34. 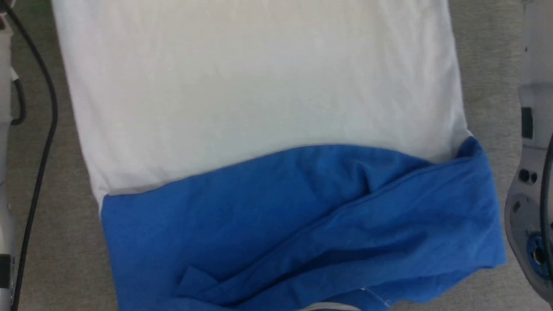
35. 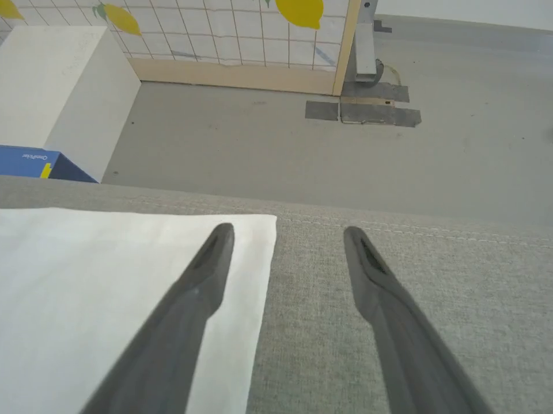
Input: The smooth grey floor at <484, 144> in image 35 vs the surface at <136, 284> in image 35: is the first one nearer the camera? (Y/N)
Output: N
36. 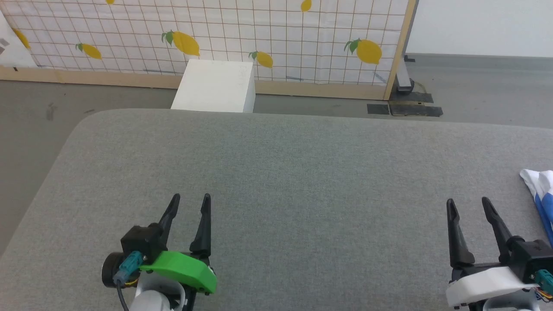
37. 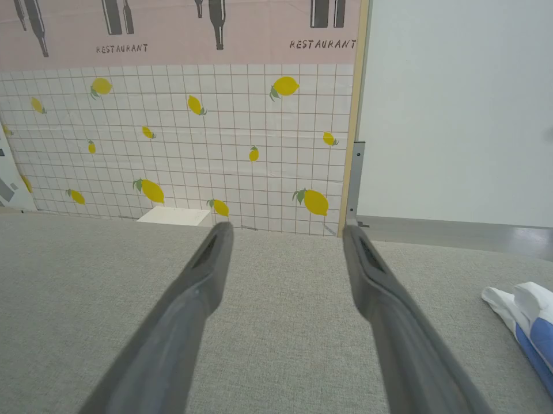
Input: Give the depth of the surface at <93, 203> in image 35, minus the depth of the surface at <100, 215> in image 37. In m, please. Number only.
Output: -0.976
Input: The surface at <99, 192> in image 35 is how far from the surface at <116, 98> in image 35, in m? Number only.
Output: 0.524
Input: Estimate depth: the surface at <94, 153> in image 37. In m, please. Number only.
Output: 1.029
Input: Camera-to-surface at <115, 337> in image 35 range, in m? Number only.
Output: 0.130
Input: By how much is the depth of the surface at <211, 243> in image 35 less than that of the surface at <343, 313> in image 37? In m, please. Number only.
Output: 0.192
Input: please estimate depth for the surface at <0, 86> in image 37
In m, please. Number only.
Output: 0.980
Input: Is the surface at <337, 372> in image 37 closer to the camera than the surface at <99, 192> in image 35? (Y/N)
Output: N
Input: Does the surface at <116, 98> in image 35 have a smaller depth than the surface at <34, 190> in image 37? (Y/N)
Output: Y
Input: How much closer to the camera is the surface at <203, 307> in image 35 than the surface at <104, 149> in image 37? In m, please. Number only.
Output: 0.938
